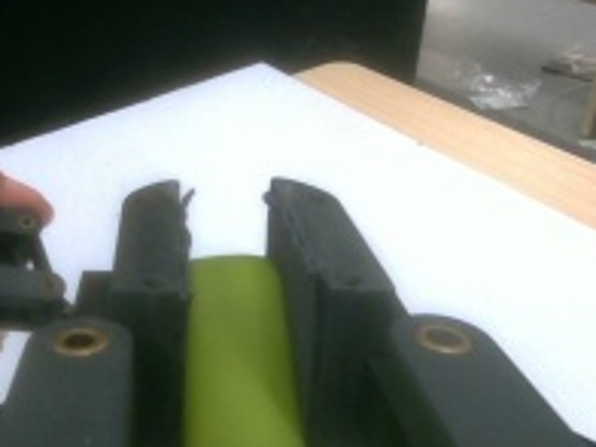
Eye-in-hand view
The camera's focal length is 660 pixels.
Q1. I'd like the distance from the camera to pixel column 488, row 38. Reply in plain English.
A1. Its depth is about 235.9 cm.

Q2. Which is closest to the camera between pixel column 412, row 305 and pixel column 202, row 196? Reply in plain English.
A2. Pixel column 412, row 305 is closer.

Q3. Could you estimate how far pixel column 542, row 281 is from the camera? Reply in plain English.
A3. Its depth is about 38.4 cm.

